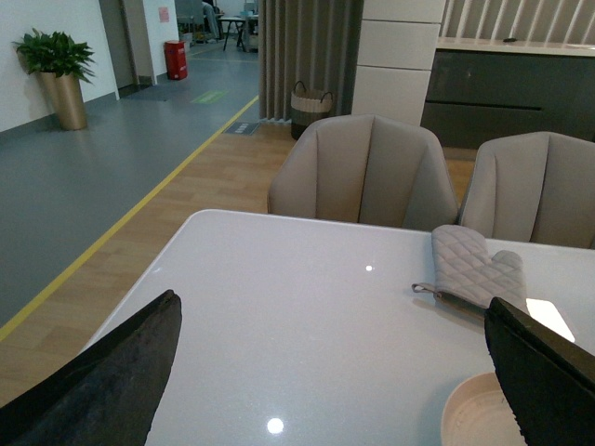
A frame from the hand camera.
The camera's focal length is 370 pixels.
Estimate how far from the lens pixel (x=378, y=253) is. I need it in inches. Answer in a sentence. In this image, the depth of pixel (x=378, y=253) is roughly 28.9 in.
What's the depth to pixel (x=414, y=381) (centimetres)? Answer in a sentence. In this image, the depth of pixel (x=414, y=381) is roughly 47.6 cm.
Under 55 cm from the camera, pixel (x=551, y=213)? Nope.
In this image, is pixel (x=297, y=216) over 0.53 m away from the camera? Yep.
